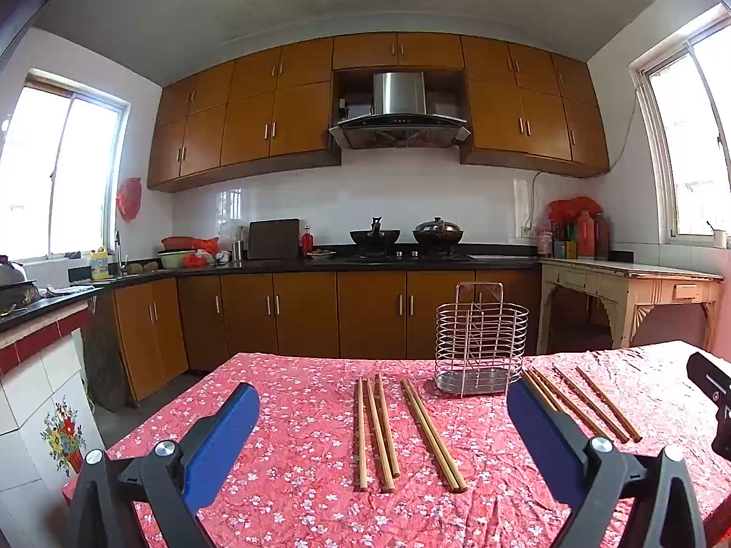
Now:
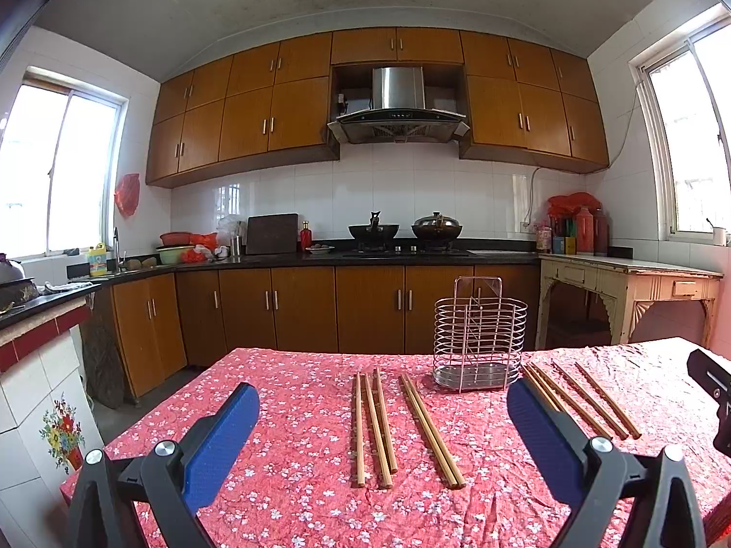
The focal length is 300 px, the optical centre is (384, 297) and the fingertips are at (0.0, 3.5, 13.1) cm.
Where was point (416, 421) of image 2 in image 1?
[418, 426]
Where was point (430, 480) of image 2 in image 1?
[432, 484]
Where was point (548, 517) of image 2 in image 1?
[549, 520]
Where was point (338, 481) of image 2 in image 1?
[340, 485]
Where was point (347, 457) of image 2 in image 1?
[349, 461]
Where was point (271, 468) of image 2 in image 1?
[273, 472]
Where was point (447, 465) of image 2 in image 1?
[449, 469]
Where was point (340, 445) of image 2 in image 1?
[343, 449]
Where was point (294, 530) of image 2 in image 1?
[297, 533]
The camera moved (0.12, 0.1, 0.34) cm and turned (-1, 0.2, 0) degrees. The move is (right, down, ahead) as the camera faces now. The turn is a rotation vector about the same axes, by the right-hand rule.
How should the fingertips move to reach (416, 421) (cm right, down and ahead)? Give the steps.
In image 1: (418, 426)
Lens distortion: small
With the camera's turn undone = (418, 426) rotated by (1, -0.2, 0) degrees = (417, 420)
Shift in x = 417 - 416 = 1 px, too small to triangulate
Depth by eye ~ 36.4 cm
Right of the camera ~ 4.2 cm
Down from the camera ~ 16.1 cm
Offset = (right, down, depth) - fingertips = (4.2, 16.1, 36.4) - (0.0, 3.5, 13.1) = (4.2, 12.6, 23.3) cm
Between the fingers? no
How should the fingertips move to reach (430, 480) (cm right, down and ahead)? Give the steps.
In image 1: (432, 484)
Lens distortion: too large to triangulate
Depth by eye ~ 25.5 cm
Right of the camera ~ 4.7 cm
Down from the camera ~ 18.2 cm
Offset = (right, down, depth) - fingertips = (4.7, 18.2, 25.5) - (0.0, 3.5, 13.1) = (4.7, 14.7, 12.4) cm
Between the fingers? no
